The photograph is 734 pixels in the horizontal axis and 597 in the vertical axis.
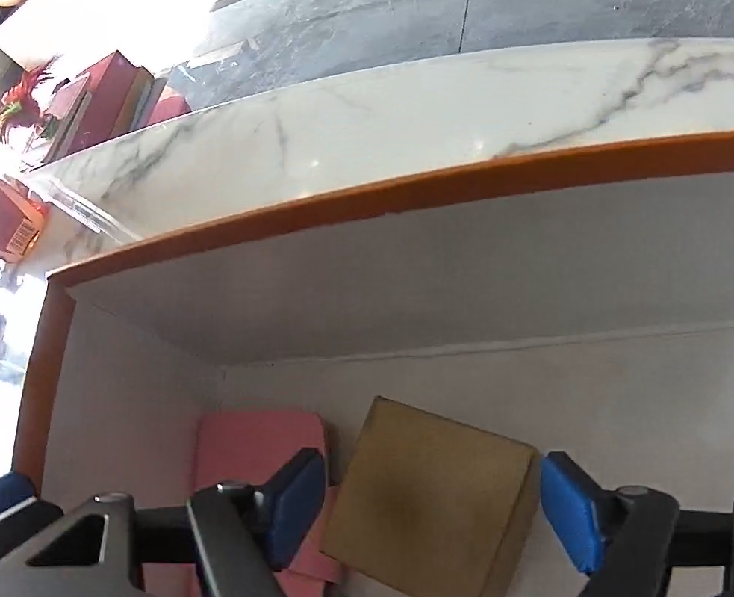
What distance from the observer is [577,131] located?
25.1cm

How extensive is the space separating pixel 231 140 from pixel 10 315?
268 millimetres

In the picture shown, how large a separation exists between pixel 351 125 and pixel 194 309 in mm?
163

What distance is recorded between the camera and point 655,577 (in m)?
0.061

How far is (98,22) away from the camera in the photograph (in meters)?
1.744

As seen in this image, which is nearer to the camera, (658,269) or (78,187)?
(658,269)

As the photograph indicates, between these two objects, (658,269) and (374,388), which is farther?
(374,388)

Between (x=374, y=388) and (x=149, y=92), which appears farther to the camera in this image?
(x=149, y=92)

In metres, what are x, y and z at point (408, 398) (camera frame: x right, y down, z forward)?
(0.017, 0.042, 0.232)

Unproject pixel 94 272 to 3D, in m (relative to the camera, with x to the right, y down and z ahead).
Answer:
(-0.098, -0.010, 0.184)

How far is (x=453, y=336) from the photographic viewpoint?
0.702 ft

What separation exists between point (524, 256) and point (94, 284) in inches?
5.98

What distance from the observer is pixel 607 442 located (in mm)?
190

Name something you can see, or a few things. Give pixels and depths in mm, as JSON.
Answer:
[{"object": "tan flat box", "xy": [436, 506], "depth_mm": 166}]

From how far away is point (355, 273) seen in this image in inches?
6.71

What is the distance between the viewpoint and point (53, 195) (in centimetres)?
47.6

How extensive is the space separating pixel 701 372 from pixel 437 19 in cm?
96.2

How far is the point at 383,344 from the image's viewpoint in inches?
9.04
